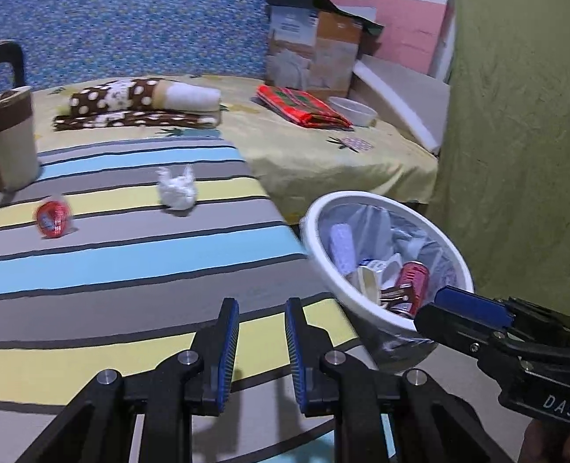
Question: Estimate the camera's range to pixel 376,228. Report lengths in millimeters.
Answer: 416

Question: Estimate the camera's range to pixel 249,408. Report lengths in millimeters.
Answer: 146

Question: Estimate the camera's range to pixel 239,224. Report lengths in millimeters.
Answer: 285

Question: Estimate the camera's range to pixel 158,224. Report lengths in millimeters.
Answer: 256

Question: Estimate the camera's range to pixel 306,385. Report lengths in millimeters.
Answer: 70

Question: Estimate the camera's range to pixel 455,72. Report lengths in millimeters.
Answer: 776

